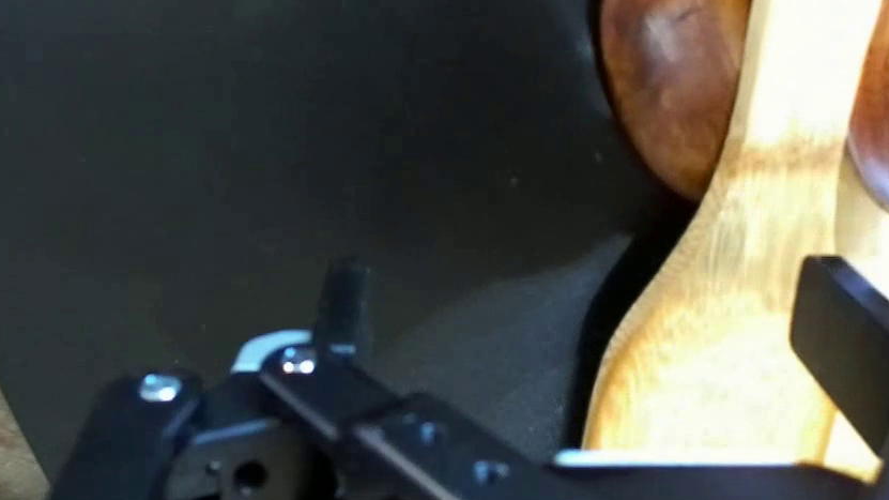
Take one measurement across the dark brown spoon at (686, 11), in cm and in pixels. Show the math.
Actual size ~ 3.1 cm
Edges: (598, 18), (749, 7)
Size in the image = sqrt((749 - 598)**2 + (18 - 7)**2) = 151 px
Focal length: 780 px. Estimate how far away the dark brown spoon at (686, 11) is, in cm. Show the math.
Distance = focal length * actual size / size in the image = 780 * 3.1 / 151 = 16.0 cm
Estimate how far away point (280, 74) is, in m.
0.181
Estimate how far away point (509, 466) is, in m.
0.087
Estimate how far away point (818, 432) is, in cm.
18.8
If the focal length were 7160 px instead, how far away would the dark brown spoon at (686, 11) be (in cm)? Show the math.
Distance = focal length * actual size / size in the image = 7160 * 3.1 / 151 = 147.0 cm
